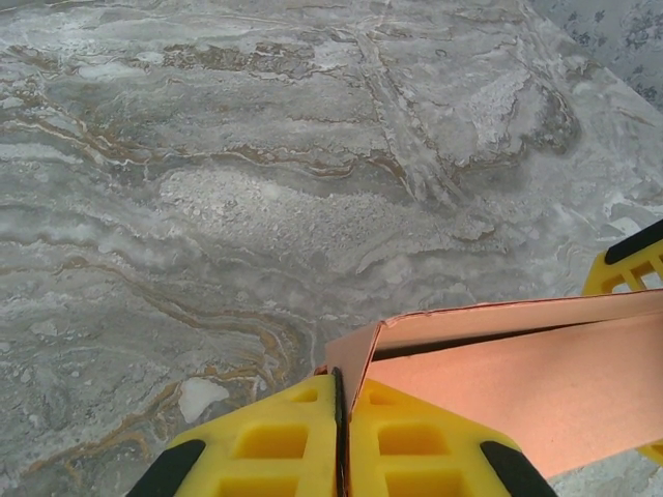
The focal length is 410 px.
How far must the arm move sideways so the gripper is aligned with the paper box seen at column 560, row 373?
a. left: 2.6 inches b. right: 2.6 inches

b

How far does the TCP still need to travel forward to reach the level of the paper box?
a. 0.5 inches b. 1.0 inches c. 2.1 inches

b

